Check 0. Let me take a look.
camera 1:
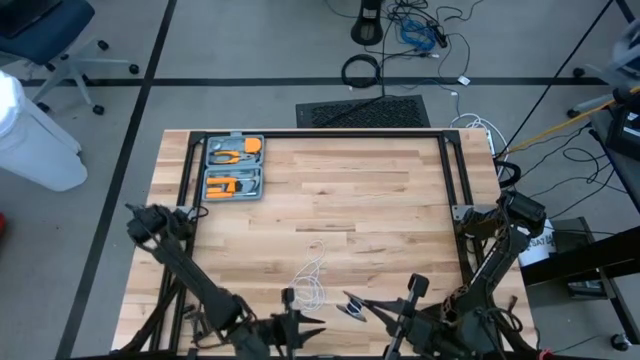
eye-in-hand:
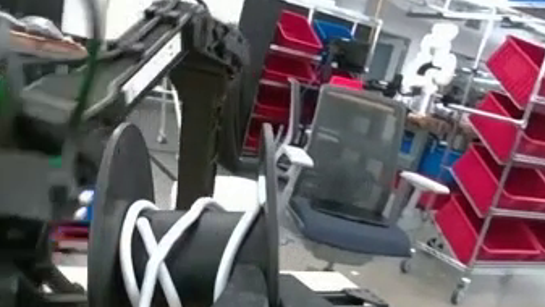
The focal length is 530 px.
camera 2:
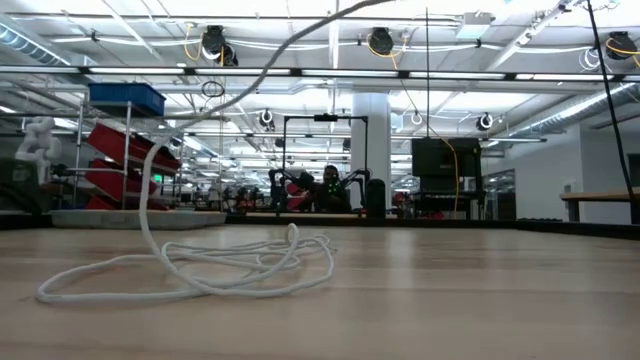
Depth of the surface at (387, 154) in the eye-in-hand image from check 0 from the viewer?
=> 9.4 ft
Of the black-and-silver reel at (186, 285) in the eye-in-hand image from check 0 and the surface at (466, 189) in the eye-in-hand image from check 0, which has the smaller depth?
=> The black-and-silver reel at (186, 285) in the eye-in-hand image from check 0
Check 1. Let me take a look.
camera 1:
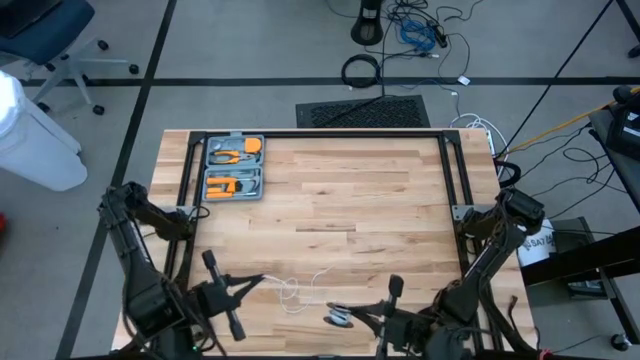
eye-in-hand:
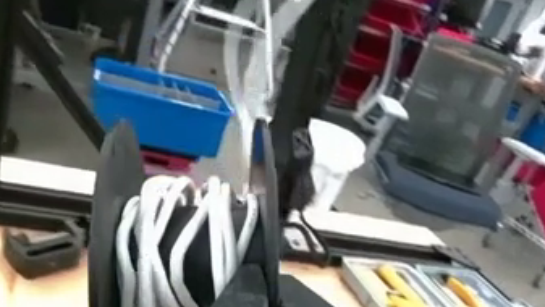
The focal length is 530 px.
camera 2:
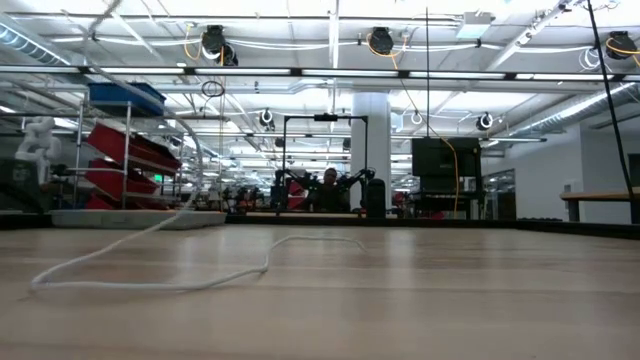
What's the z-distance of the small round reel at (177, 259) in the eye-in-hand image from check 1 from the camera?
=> 0.4 ft
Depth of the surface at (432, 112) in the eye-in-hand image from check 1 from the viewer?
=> 8.6 ft
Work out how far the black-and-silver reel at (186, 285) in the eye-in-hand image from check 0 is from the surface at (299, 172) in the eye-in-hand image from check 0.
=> 7.7 ft
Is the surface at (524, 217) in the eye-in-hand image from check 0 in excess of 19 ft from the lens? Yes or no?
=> No
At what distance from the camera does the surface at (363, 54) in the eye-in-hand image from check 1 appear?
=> 16.0 ft
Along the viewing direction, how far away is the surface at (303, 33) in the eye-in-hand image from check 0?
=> 16.8 ft
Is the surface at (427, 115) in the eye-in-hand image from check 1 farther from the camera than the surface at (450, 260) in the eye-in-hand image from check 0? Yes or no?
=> No
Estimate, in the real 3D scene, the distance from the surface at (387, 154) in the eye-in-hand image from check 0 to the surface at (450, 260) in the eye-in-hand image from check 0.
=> 3.0 ft
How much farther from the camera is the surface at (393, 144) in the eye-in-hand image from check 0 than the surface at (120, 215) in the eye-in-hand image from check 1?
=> 9.2 ft
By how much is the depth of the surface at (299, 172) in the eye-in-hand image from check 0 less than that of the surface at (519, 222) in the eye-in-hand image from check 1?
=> 3.0 ft
